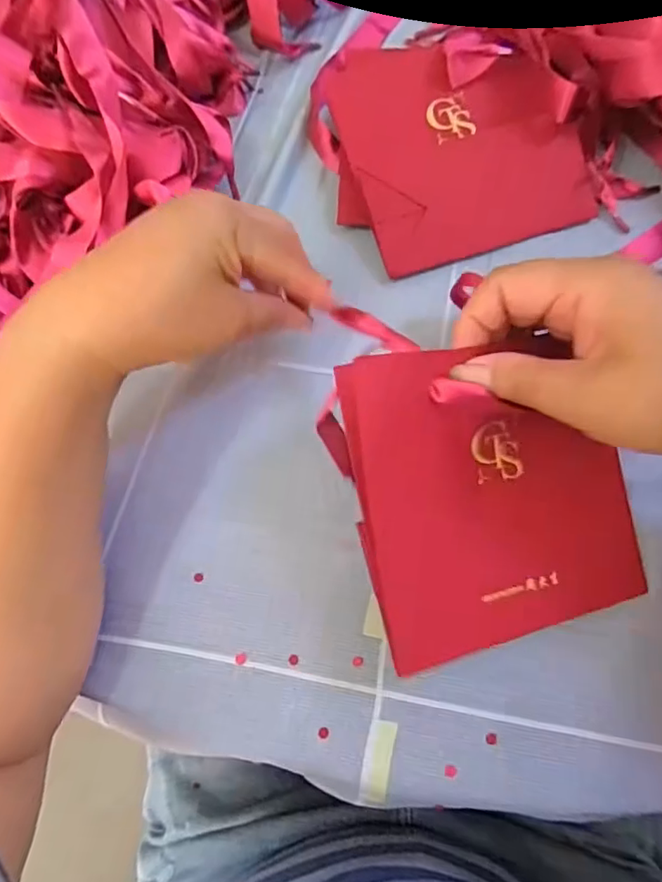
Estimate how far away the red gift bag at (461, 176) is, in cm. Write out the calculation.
Opposite edges: (338, 171), (591, 173)
Real size: about 16.0 cm
Size in the image = sqrt((591 - 338)^2 + (173 - 171)^2) = 253 px
Focal length: about 540 px
Distance = focal length * real size / size in the image = 540 * 16.0 / 253 = 34.2 cm
